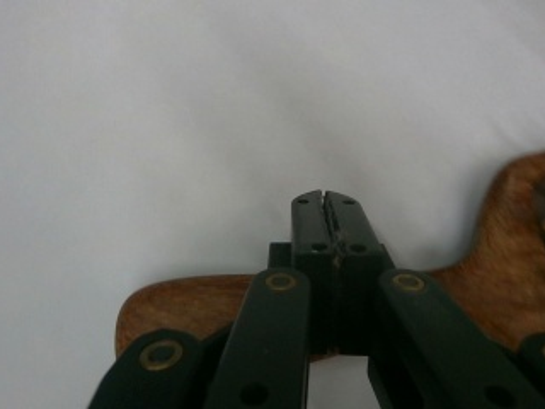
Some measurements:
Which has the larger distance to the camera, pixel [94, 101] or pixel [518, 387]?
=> pixel [94, 101]
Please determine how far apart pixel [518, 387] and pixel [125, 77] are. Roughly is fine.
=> ~14 cm
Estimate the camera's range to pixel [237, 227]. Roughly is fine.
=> ~12 cm
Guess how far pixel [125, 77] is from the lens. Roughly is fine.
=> ~13 cm
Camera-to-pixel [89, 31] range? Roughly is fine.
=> ~14 cm
